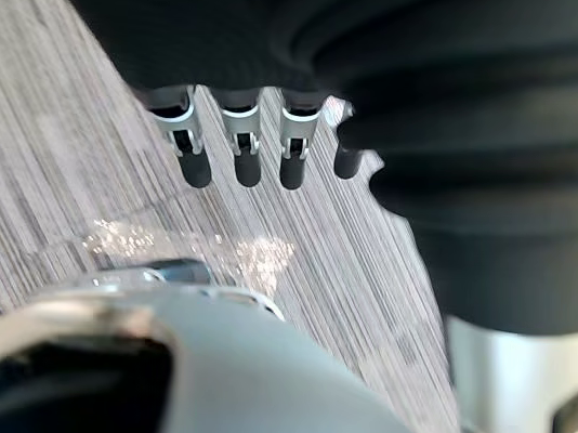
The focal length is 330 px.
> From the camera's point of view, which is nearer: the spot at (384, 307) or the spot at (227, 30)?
The spot at (227, 30).
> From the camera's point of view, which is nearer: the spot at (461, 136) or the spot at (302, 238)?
The spot at (461, 136).
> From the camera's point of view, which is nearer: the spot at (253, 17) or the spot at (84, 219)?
The spot at (253, 17).
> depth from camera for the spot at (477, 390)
Approx. 76 mm.
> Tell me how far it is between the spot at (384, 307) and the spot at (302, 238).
Approx. 223 mm.
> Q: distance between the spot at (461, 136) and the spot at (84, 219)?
Approx. 669 mm.
